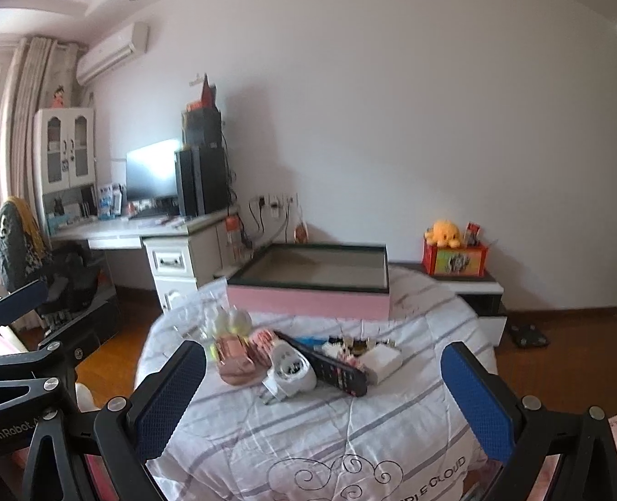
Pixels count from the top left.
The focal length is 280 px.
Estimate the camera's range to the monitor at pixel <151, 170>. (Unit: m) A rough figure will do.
roughly 1.57 m

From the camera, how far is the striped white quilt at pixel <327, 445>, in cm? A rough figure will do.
roughly 22 cm

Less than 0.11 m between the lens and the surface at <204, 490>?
no

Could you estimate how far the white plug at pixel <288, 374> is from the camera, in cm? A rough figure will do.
roughly 30 cm

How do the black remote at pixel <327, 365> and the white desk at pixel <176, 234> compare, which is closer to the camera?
the black remote

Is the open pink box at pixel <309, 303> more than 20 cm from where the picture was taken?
yes

